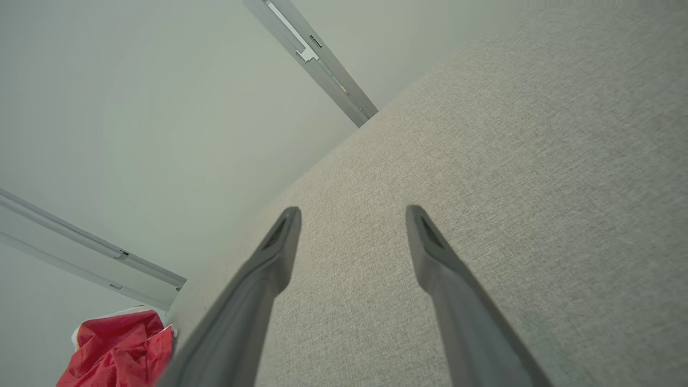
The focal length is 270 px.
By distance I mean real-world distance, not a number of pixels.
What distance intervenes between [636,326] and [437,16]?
27.14 inches

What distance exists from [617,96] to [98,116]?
102.5 centimetres

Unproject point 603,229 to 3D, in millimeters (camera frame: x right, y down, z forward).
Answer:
(142, 20, 140)

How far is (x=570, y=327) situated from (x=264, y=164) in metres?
0.78

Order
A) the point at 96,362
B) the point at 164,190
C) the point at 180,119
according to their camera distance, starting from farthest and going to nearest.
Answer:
the point at 164,190 > the point at 180,119 > the point at 96,362

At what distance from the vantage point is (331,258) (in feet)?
0.89

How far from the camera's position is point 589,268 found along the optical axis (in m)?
0.14

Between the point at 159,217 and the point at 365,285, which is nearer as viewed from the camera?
the point at 365,285

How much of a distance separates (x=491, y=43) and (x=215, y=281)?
1.789ft

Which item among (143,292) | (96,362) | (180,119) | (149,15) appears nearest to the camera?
(96,362)

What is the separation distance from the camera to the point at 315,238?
0.31 metres

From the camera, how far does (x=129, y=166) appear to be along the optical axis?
0.79m

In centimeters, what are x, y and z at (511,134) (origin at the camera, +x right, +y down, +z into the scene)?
(13.7, -4.7, 21.4)

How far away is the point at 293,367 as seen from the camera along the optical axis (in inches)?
8.95

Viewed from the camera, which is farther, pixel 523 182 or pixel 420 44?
pixel 420 44

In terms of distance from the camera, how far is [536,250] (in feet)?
0.51

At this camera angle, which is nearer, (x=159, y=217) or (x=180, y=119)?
(x=180, y=119)

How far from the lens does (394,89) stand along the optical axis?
0.71m

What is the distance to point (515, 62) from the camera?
0.27 meters

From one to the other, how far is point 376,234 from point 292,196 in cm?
24.0

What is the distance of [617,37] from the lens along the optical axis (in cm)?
19.9

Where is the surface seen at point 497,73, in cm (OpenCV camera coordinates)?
(16.0, -12.4, 27.2)

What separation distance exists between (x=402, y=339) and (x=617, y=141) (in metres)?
0.19
